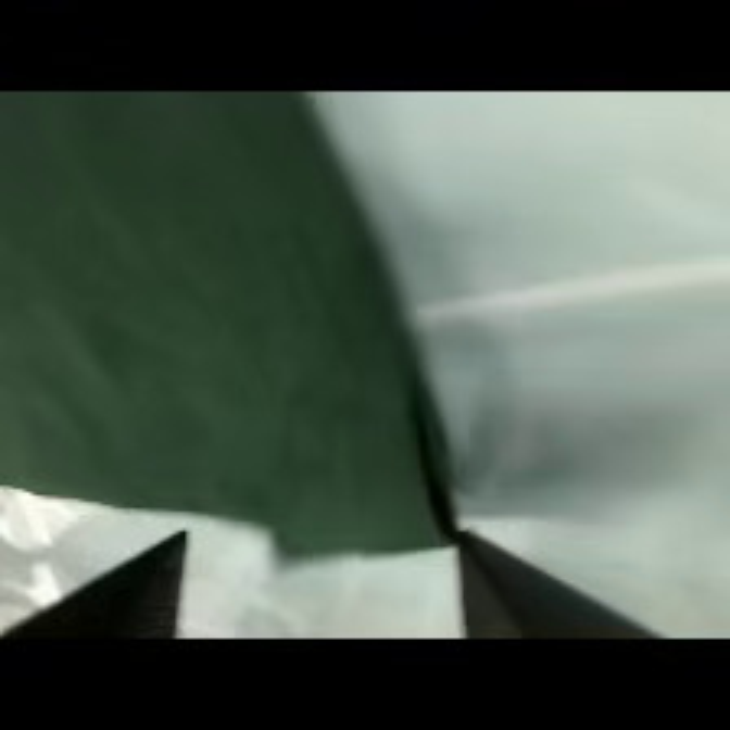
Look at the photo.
Q: Which object, pixel (656, 265) or pixel (252, 545), has more distance to the camera?
A. pixel (252, 545)
B. pixel (656, 265)
A: A. pixel (252, 545)
Q: What's the z-distance of pixel (340, 307) from the camera?
A. 8.2cm
B. 57.9cm
C. 15.8cm
D. 30.2cm
A: C. 15.8cm
Q: How far do you reckon pixel (663, 242) is from pixel (672, 395)?
A. 1.5cm
B. 3.1cm
C. 0.3cm
D. 0.7cm
A: B. 3.1cm
Q: Measure how far pixel (340, 307) and pixel (252, 545) are from each other.
A. 11.3cm
B. 7.2cm
C. 27.8cm
D. 17.7cm
A: A. 11.3cm
